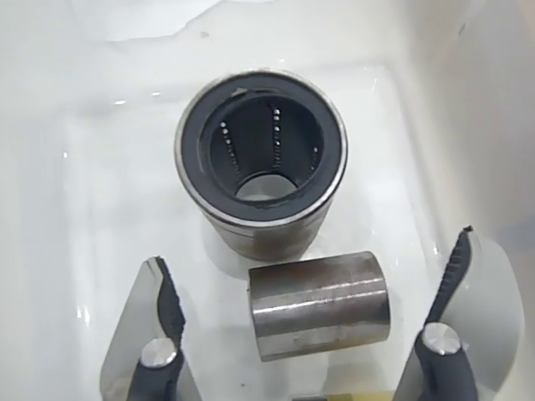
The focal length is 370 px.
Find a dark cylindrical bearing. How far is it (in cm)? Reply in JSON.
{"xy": [259, 140], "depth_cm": 14.0}
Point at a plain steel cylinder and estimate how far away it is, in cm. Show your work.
Location: (332, 303)
Endpoints: (251, 315), (387, 293)
Apparent size = sqrt((387 - 251)^2 + (315 - 293)^2) = 138 px
Real size ≈ 4.9 cm
Distance = focal length * real size / apparent size = 370 * 4.9 / 138 = 13.1 cm
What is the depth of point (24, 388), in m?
0.159
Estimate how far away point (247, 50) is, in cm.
17.7
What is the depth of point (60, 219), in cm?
17.2
